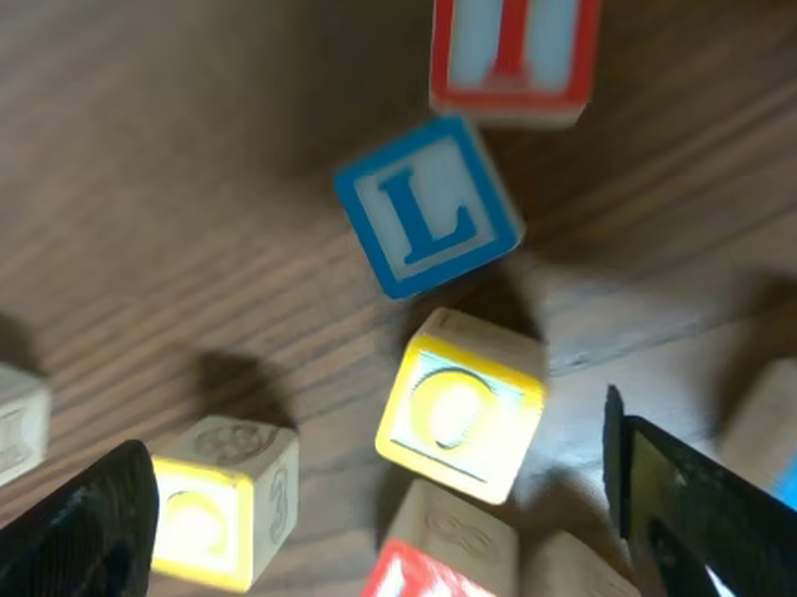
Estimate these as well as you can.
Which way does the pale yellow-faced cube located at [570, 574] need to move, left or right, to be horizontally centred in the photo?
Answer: left
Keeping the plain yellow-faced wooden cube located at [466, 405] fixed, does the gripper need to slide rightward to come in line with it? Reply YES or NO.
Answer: YES
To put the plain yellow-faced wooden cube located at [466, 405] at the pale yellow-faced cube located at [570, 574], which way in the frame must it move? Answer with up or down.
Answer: down
